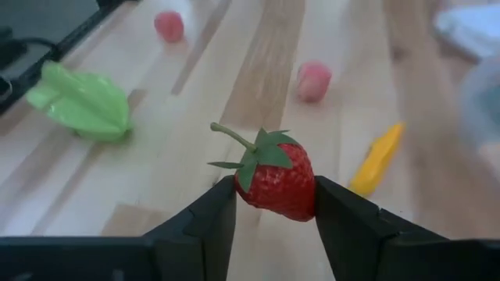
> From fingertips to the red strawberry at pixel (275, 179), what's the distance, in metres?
0.017 metres.
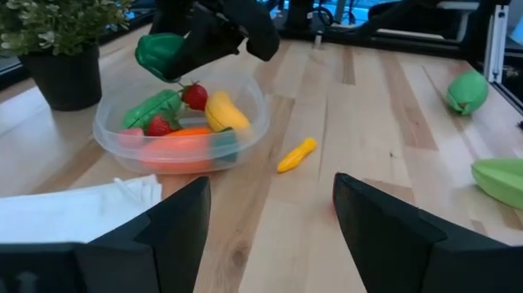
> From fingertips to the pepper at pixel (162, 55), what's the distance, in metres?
0.229 metres.
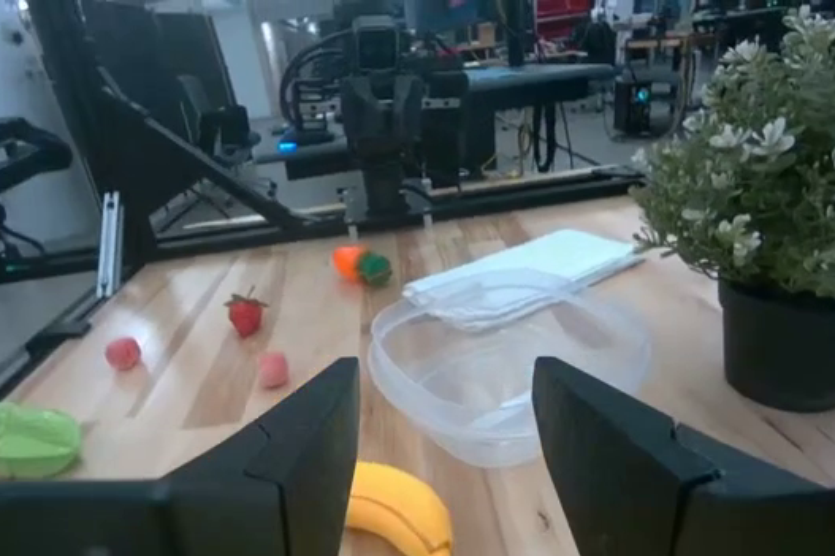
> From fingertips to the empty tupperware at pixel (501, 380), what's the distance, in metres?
0.283 metres.
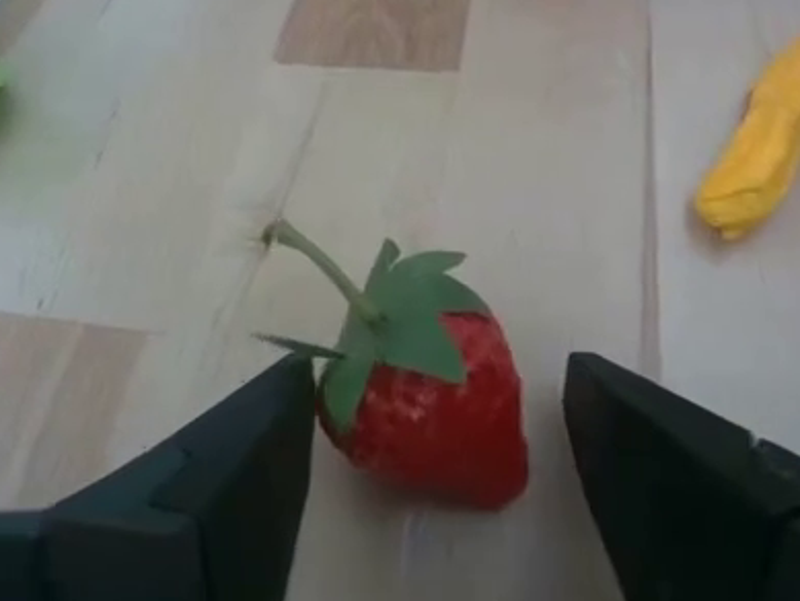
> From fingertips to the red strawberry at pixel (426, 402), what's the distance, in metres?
0.014 metres.
